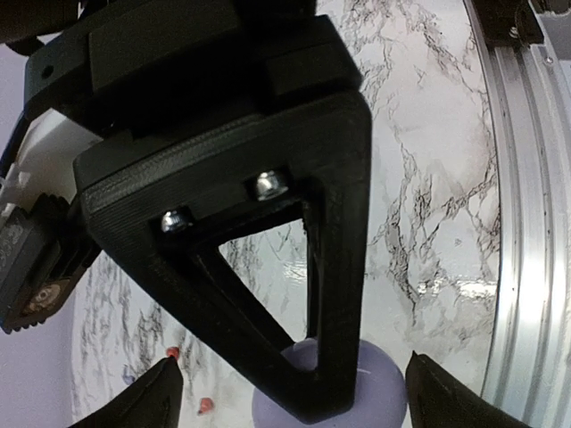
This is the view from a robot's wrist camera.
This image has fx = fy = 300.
1. How far is the aluminium rail at pixel [525, 267] from me, looking through this camera? Round it. Spell it out.
seven inches
2. Between point [311, 403] and point [493, 344], which is further from where the shot was taken?
point [493, 344]
3. ok so point [53, 228] and point [374, 13], which one is further away from the camera in this shot
point [374, 13]
4. What's the 3D distance point [361, 255] to the aluminium rail at pixel [525, 267]? Round it. Spell it out.
eight inches
5. How far is the charging case at pixel [375, 392] from me, looking through this camera? Round it. Spell it out.
three inches
6. Estimate the true distance between point [374, 13] and the charging case at pixel [375, 392]. Round it. Spell it out.
sixteen inches
7. Would you say point [361, 255] sits under 3 inches away from the camera?
yes
